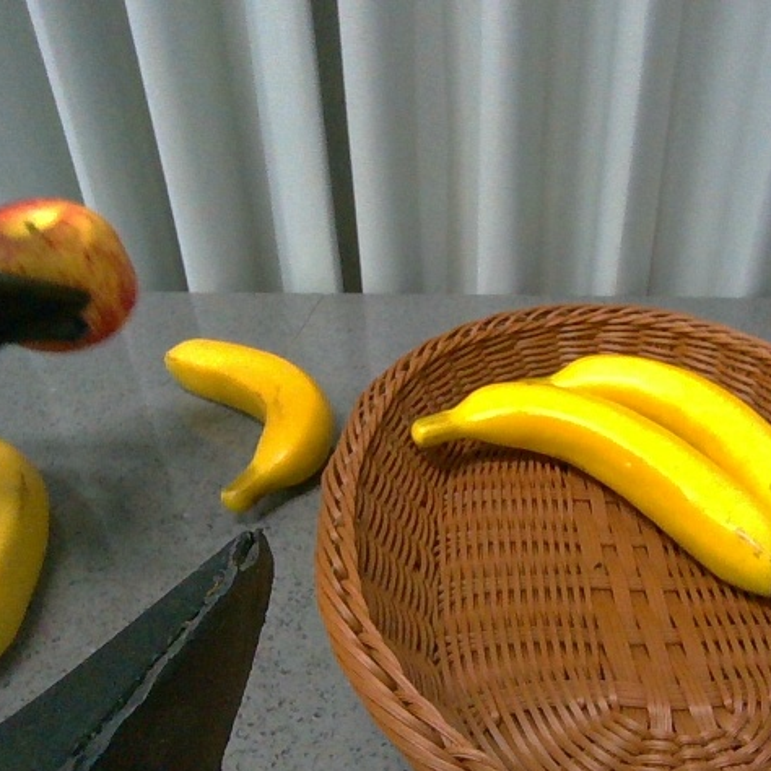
is the yellow banana at <700, 410> on the gripper's right side Answer: Yes.
Which horizontal and vertical shift centers the end effector on the wicker basket at <522, 633> in cm? A rough figure will do. Answer: 2 cm to the right, 15 cm down.
remaining end effector advance to the wicker basket at <522, 633> in cm? A rough figure will do. Answer: 11 cm.
How far forward of the tool tip is the yellow banana at <700, 410>, along the tool axis in cm? A rough figure will do. Answer: 22 cm.
